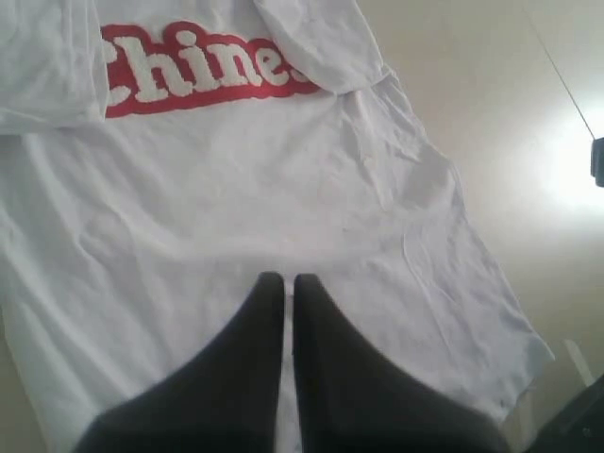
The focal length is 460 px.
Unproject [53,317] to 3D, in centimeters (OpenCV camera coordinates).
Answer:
(-16.2, 7.4, 30.9)

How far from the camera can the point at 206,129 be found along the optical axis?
405 mm

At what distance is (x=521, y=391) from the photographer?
1.564 ft

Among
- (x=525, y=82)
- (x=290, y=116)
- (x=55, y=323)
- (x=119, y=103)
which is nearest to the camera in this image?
(x=55, y=323)

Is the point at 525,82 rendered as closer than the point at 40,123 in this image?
No

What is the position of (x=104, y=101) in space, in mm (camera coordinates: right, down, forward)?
(-149, -79, 356)

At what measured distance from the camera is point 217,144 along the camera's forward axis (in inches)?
16.02

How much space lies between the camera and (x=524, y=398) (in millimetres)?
477

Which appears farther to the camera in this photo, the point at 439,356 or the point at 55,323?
the point at 439,356

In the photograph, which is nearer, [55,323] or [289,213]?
[55,323]

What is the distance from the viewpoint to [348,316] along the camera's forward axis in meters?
0.413

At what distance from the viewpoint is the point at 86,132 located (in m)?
0.361

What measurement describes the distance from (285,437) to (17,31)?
1.188 feet

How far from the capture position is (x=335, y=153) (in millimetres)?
471

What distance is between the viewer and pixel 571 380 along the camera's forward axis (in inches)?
20.41

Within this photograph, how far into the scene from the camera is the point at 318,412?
0.187 feet

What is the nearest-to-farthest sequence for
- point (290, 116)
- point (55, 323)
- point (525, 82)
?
point (55, 323) < point (290, 116) < point (525, 82)

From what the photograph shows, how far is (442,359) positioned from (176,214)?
28.0 cm

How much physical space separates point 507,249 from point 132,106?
433mm

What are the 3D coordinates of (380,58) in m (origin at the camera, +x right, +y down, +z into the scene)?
(0.091, -0.167, 0.530)

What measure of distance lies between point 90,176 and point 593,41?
91.9 centimetres

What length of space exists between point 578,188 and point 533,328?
269 mm

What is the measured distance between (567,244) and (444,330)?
26.4 cm
